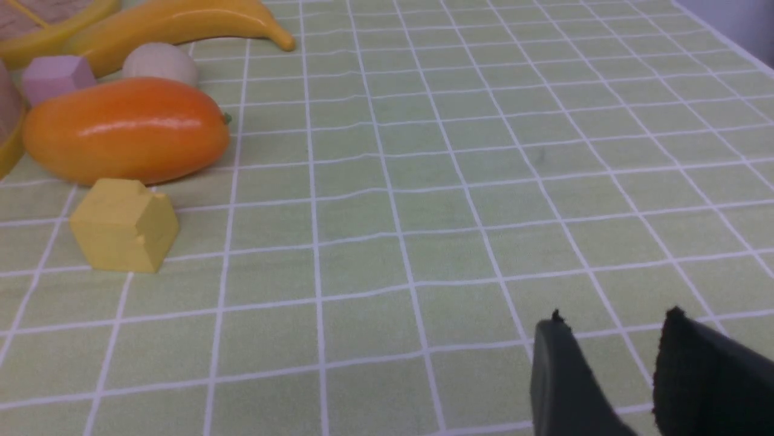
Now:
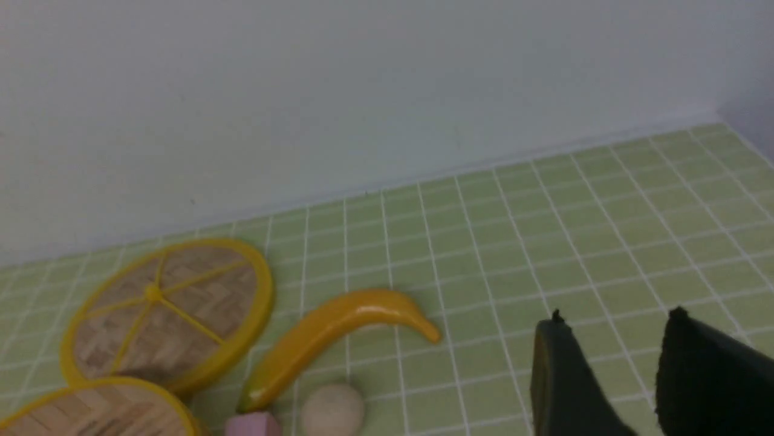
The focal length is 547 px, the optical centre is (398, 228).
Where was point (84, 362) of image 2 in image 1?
out of view
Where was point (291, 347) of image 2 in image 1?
[125, 24]
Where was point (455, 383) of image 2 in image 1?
[302, 76]
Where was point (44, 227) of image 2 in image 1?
out of view
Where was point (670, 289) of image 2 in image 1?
[525, 36]
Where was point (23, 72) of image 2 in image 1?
out of view
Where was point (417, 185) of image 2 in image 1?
out of view
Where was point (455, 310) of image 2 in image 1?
[315, 35]
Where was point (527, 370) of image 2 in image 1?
[377, 71]
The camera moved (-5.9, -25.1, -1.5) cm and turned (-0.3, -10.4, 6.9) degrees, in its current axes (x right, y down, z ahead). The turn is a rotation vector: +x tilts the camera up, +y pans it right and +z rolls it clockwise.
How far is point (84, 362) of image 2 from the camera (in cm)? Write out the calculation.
Same point in image 1: out of view, so can't triangulate
Estimated depth ≈ 52.9 cm
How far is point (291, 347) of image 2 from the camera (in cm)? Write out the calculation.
Same point in image 1: (125, 24)
Lens distortion: small
With the camera's turn undone = (125, 24) rotated by (0.3, 10.4, -6.9) degrees = (219, 62)
Parallax in y = 62 - 347 = -285 px
Pixels from centre = 62 - 228 = -166 px
Depth = (focal length · move down - pixels from centre · move ahead) / parallax = (547 · (-25.1) - (-166) · (-1.5)) / (-285) = (-13729.7 - 249) / (-285) = -13978.7 / (-285) = 49.0 cm
